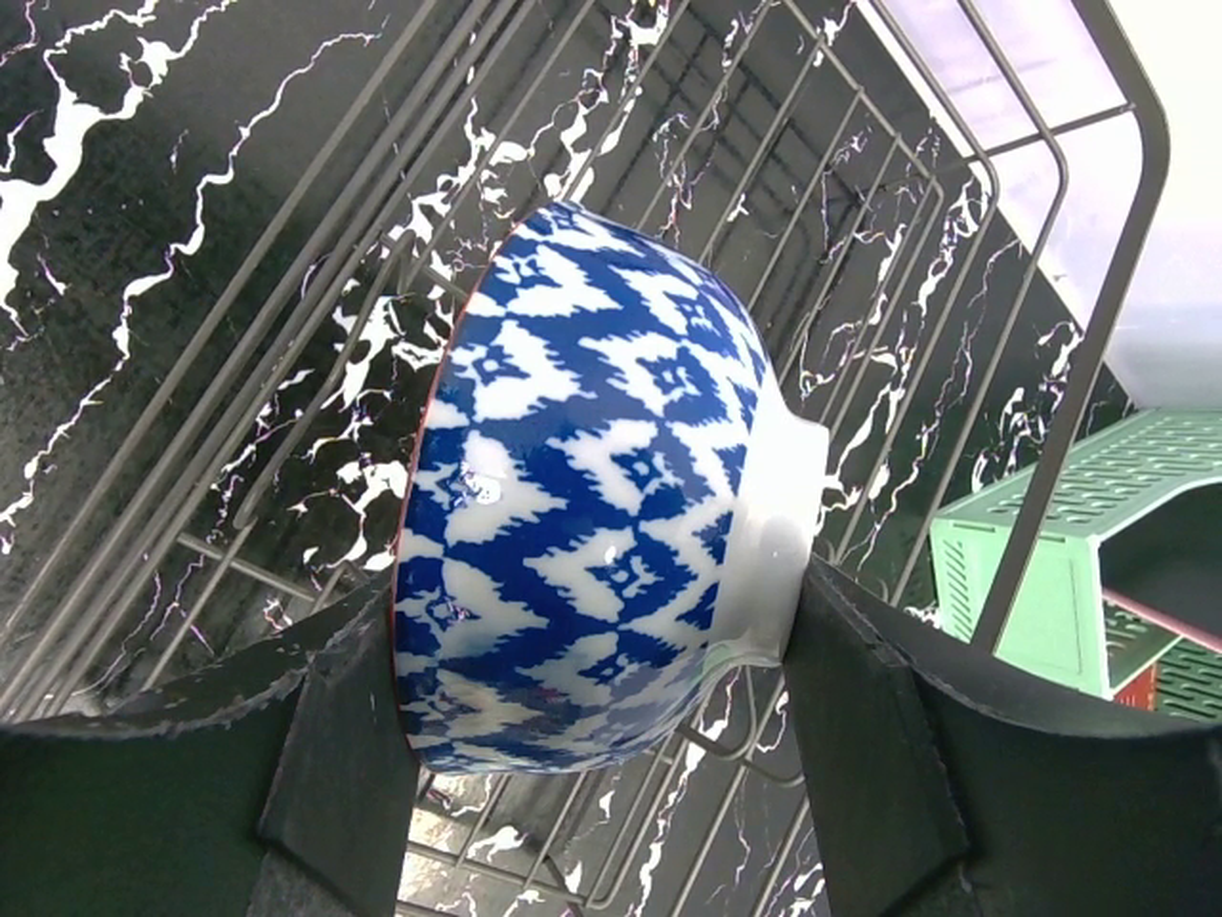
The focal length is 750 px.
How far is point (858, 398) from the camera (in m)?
0.383
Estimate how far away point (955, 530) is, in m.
0.404
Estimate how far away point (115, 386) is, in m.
0.221
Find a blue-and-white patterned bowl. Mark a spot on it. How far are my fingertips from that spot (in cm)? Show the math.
Where the fingertips would meet: pixel (609, 564), depth ≈ 14.9 cm
Blue-and-white patterned bowl: pixel (617, 486), depth ≈ 10.5 cm
Ahead = object depth − fingertip depth = 10.5 − 14.9 = -4.4 cm
Right of the fingertips ≈ 0.2 cm
Down from the fingertips ≈ -1.7 cm
Distance = √(ahead² + right² + down²) = √((-4.4)² + 0.2² + (-1.7)²) = 4.7 cm
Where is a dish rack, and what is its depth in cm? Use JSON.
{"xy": [766, 161], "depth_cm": 34.2}
